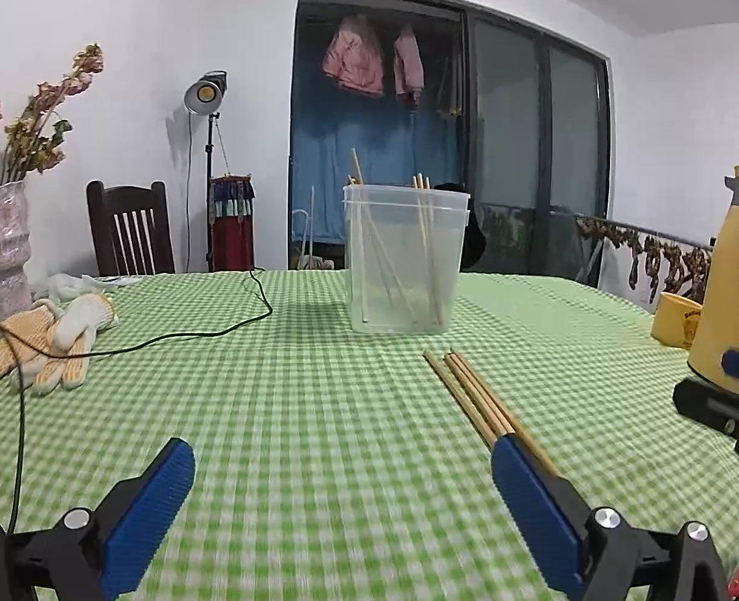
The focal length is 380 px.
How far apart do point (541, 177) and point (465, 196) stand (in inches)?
91.62

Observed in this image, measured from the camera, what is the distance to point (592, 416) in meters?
0.287

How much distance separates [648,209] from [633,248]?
0.954 meters

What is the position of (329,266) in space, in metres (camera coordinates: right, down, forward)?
(-0.288, -0.251, 2.728)

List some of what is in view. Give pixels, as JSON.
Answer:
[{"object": "black cable", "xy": [174, 335]}]

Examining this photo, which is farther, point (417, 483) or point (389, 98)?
point (389, 98)

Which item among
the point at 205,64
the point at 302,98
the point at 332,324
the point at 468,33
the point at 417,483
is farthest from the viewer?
the point at 302,98

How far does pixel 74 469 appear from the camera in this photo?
0.173 metres

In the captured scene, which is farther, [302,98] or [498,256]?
[302,98]

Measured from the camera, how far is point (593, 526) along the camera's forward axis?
0.060m

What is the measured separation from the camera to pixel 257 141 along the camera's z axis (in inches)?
72.37

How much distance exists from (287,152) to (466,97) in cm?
121.9

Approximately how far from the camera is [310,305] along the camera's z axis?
1.837ft

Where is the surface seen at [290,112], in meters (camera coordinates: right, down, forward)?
(-0.426, -1.077, 1.907)

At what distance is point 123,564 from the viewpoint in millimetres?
53

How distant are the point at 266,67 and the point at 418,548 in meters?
2.233

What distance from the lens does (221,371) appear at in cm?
33.3

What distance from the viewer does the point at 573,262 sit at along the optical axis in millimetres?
2568
